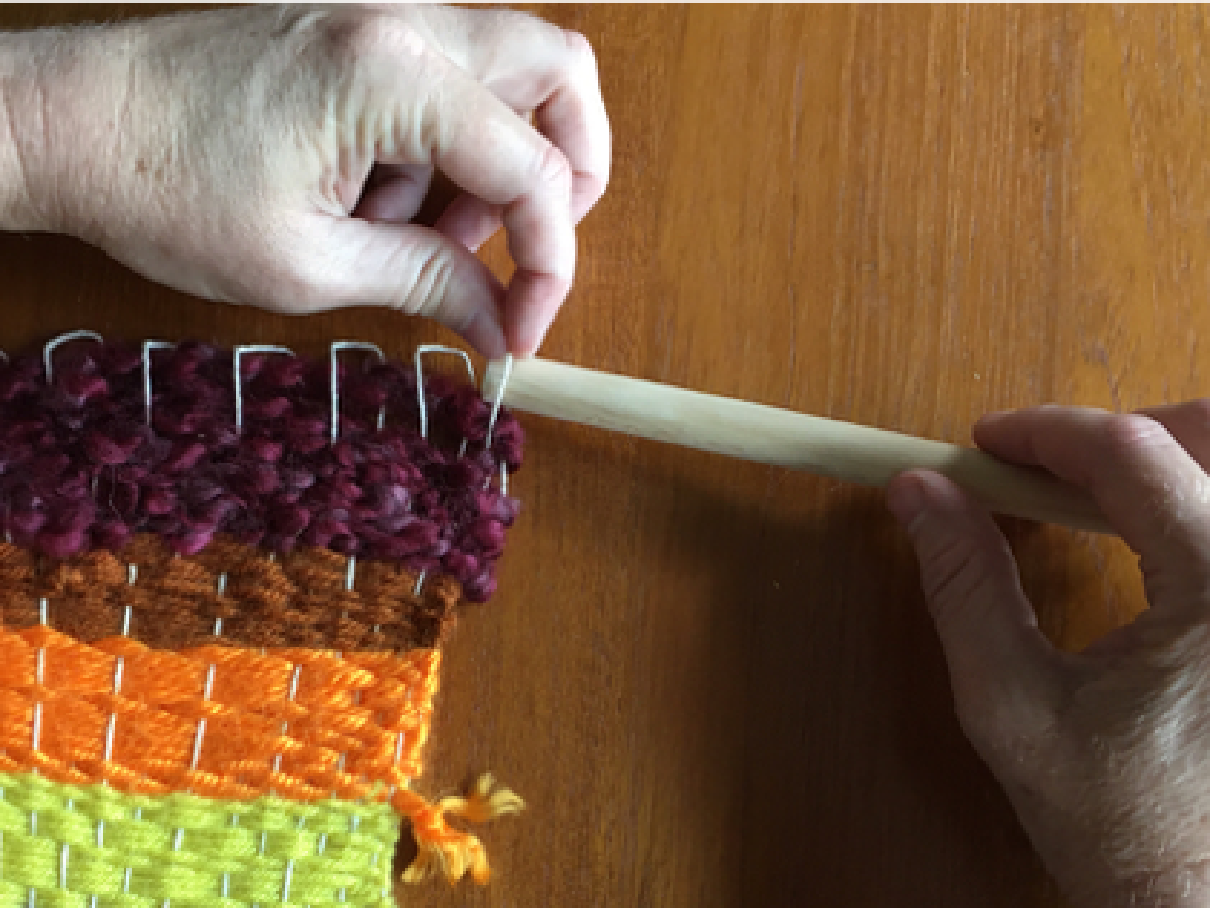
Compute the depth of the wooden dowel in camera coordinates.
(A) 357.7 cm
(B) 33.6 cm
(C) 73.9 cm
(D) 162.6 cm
(B) 33.6 cm

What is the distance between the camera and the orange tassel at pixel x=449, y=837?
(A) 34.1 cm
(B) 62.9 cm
(A) 34.1 cm

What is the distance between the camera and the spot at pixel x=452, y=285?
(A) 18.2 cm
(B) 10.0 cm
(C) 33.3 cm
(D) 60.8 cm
(C) 33.3 cm

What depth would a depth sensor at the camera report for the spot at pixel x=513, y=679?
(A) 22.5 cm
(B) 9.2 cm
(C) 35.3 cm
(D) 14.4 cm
(C) 35.3 cm

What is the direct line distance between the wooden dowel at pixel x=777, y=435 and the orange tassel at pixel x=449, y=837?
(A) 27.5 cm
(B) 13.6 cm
(B) 13.6 cm

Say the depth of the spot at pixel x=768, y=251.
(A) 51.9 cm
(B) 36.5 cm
(B) 36.5 cm

